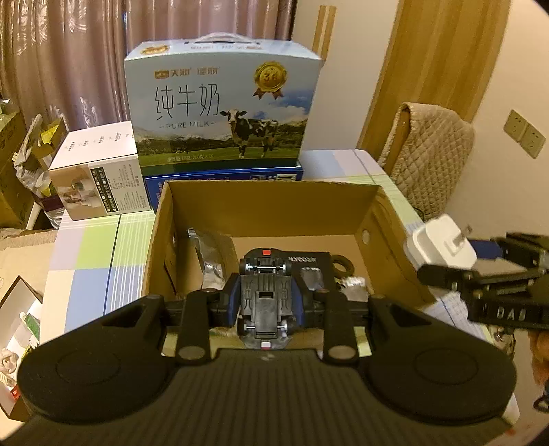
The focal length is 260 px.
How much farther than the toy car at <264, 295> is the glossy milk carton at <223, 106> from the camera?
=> The depth of the glossy milk carton at <223, 106> exceeds that of the toy car at <264, 295> by 19.4 centimeters.
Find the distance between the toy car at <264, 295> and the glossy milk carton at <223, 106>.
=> The vector from the toy car at <264, 295> to the glossy milk carton at <223, 106> has a length of 28.7 centimeters.
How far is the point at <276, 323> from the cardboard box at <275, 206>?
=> In the real scene, the point at <276, 323> and the cardboard box at <275, 206> are separated by 27.2 centimeters, point to point.
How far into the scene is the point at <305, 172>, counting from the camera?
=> The z-distance from the camera to the point at <305, 172> is 59.8 centimeters.
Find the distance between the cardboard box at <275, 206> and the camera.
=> The depth at the cardboard box at <275, 206> is 39.4 centimeters.
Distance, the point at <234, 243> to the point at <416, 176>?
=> Taking depth into account, the point at <234, 243> and the point at <416, 176> are 63.3 centimeters apart.
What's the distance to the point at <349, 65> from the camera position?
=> The camera sees the point at <349, 65> at a depth of 67.2 centimeters.
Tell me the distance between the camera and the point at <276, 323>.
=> The distance from the camera to the point at <276, 323> is 13.2 centimeters.
